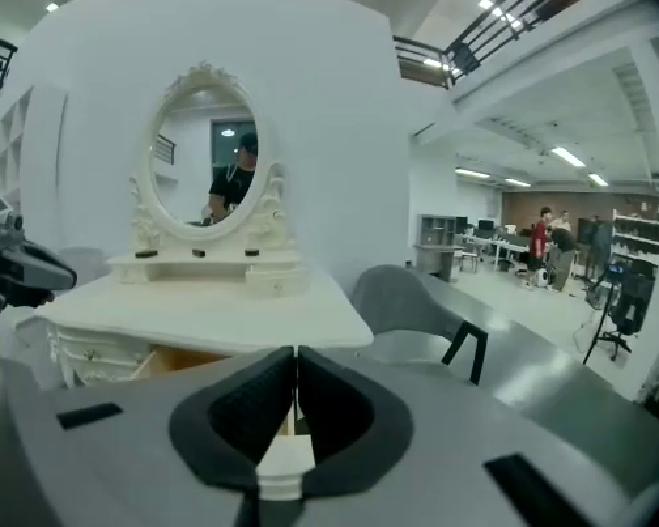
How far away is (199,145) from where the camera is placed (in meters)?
0.56

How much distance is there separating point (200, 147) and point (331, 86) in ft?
1.82

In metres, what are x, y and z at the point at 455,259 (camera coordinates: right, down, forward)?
(2.650, -0.057, 3.905)

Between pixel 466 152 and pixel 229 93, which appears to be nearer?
pixel 229 93

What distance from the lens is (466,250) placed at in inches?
180.16

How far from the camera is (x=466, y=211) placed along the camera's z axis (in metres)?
4.49

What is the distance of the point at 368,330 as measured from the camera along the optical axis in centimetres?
39.8

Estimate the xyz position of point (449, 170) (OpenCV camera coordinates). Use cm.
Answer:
(243.0, -178.4, 349.2)

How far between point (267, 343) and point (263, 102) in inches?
30.43

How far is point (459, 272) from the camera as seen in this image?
13.557 ft

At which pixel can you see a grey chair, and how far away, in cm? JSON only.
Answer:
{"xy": [415, 306], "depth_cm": 79.2}

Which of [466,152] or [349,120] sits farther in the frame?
[466,152]

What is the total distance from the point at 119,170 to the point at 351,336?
1.04 meters

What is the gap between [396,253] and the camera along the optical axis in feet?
2.72

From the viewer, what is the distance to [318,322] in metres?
0.42

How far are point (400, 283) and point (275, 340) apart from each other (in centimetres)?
59.8

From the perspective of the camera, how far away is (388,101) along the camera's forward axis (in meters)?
0.67

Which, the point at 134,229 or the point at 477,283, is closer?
the point at 134,229
